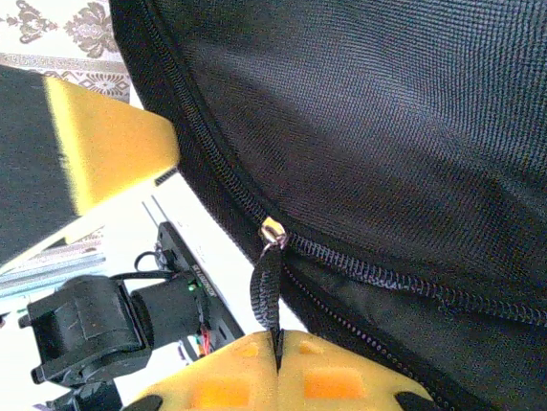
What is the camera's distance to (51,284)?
2.186ft

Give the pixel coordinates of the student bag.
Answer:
(394, 122)

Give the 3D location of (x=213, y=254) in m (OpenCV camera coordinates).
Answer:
(-0.059, 0.048, 0.367)

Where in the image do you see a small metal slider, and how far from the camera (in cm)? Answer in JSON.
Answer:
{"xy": [272, 231], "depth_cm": 12.6}

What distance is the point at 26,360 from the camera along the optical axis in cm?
29.0

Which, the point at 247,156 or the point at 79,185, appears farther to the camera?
the point at 247,156

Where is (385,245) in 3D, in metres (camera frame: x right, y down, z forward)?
(0.036, 0.013, 0.119)

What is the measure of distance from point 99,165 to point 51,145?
0.012 m

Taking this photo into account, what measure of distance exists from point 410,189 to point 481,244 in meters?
0.025

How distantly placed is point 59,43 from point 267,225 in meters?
0.468

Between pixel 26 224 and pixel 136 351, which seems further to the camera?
pixel 136 351

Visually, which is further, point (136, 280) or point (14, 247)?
point (136, 280)

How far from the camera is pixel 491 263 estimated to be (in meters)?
0.102

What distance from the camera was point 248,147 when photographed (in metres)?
0.145

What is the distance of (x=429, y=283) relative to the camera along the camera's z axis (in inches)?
4.25

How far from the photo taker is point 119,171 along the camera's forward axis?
0.103 meters

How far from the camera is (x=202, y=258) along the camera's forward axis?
0.389m

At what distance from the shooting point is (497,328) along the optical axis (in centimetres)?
9.9

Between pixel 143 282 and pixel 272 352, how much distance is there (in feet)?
1.304
